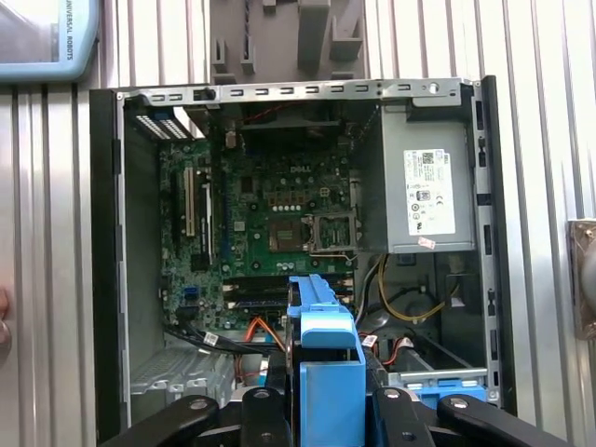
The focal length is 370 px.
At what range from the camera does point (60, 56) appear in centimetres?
46.2

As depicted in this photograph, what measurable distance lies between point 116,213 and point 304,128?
18.4cm

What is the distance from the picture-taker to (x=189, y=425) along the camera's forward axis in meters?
0.097

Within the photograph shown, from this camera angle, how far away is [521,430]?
9.5 cm

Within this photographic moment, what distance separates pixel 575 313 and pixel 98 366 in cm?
57.0

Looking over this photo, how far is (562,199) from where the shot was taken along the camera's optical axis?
0.498 meters

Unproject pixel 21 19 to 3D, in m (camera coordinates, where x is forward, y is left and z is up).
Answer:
(0.467, 0.349, 0.266)

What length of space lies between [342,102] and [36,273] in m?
0.449

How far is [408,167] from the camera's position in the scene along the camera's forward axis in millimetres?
336

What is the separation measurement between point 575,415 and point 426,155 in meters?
0.431

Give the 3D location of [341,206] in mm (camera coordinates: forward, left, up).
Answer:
(472, -58, 27)

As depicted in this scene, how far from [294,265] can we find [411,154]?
0.205m

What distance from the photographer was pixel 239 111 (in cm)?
33.8

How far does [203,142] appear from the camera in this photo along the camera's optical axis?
47.5cm

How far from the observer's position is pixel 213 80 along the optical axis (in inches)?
19.24

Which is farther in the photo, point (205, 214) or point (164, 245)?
point (164, 245)

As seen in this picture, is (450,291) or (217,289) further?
(217,289)

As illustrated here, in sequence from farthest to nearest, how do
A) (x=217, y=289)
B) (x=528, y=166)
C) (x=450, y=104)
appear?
(x=528, y=166), (x=217, y=289), (x=450, y=104)

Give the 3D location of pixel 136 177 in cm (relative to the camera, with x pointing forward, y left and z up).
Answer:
(39.4, 17.0, 5.4)

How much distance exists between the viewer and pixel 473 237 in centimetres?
33.2

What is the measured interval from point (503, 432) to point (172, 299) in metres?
0.425

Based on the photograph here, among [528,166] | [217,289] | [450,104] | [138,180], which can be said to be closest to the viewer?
[450,104]

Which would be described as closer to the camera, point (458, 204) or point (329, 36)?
point (458, 204)
